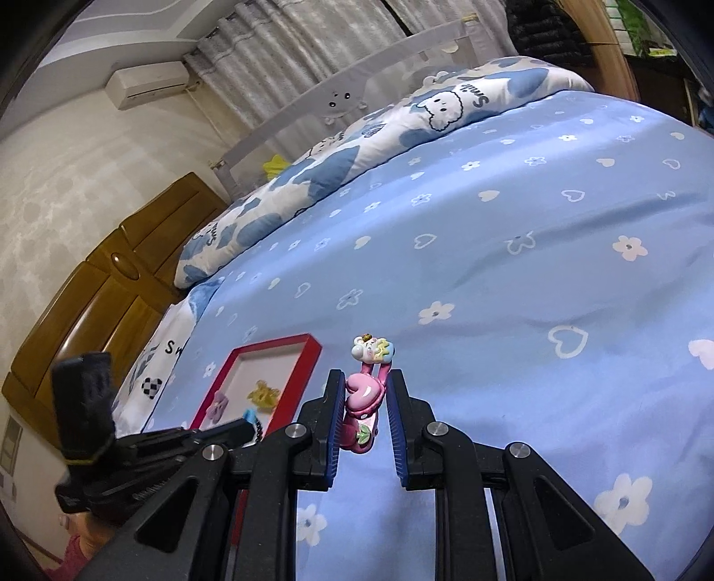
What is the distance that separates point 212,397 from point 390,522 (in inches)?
14.60

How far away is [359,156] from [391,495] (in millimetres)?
931

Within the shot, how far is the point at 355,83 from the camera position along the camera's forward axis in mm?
1116

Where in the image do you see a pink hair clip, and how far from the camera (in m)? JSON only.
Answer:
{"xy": [364, 396], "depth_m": 0.114}

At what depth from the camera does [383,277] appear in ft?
1.288

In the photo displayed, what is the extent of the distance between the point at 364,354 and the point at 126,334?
1254mm

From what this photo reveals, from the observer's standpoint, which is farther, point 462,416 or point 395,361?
point 395,361

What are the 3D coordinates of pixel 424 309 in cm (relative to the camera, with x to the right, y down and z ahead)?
(7.1, 0.3, 30.7)

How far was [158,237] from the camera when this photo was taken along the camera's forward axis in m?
1.129

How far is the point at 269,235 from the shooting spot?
980 mm

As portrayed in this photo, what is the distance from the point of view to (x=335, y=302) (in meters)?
0.418

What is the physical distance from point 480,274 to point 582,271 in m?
0.120

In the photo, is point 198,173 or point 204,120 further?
point 204,120

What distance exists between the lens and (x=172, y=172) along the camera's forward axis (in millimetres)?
1350

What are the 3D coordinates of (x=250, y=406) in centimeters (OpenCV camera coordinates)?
(-16.3, 14.6, 35.8)

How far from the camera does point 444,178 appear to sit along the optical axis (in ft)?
1.693

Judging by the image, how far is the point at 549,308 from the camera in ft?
0.698

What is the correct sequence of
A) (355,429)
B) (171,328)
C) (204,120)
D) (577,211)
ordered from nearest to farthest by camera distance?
(355,429)
(577,211)
(171,328)
(204,120)
